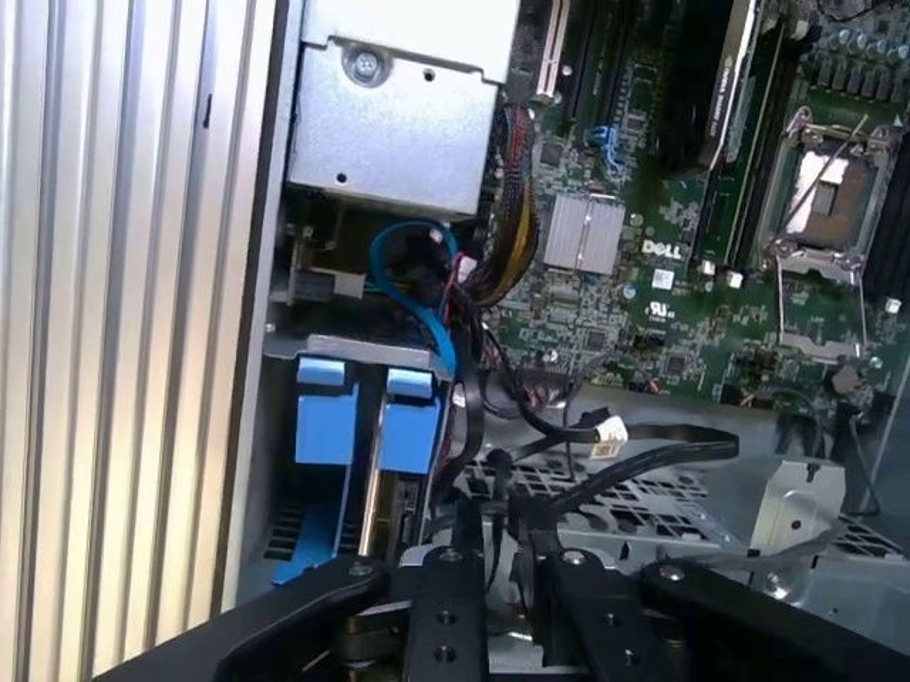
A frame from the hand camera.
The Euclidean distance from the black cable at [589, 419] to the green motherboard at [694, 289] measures 11.0 cm.
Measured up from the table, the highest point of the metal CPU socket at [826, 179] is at 5.9 cm.
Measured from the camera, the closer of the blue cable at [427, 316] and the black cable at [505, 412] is the blue cable.
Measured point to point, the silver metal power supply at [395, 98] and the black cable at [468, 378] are 12.2 cm apart.
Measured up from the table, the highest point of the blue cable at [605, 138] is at 4.7 cm.
